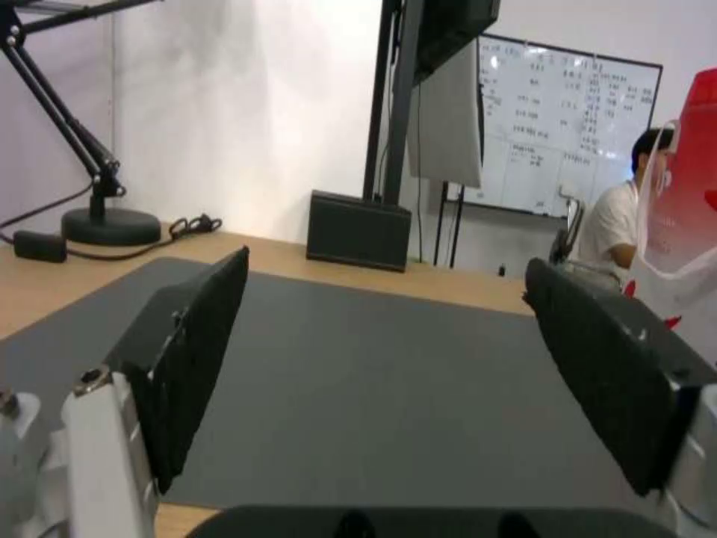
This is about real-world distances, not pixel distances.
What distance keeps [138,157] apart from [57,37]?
20.5 centimetres

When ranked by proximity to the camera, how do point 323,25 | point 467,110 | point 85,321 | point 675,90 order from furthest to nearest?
point 675,90 → point 467,110 → point 323,25 → point 85,321

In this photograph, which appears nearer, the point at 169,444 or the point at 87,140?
the point at 169,444

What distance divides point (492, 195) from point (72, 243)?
288.9cm

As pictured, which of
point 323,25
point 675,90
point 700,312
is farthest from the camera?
point 675,90

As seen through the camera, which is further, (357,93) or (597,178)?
(597,178)

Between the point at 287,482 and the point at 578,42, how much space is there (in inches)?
135.44

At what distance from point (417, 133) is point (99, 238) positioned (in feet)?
5.681

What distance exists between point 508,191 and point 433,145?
1.291 meters

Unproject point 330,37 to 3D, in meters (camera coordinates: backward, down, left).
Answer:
(-0.762, -0.368, 0.056)

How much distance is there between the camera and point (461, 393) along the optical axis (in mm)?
351

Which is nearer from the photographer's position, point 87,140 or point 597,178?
point 87,140

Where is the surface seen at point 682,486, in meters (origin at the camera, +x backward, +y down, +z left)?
(-0.074, 0.033, -0.067)

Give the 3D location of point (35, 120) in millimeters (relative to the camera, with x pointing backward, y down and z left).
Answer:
(-710, -222, 633)

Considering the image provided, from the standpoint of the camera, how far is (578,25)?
9.136 ft

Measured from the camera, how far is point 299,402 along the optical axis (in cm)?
29.8

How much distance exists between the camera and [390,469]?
0.248 meters

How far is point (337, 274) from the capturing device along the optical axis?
64.8cm

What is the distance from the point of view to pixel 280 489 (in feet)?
0.722

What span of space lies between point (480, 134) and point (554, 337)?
193.7 cm

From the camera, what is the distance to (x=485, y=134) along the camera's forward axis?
287.6cm

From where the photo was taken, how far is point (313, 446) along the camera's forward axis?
25.6cm

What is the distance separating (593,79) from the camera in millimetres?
2835
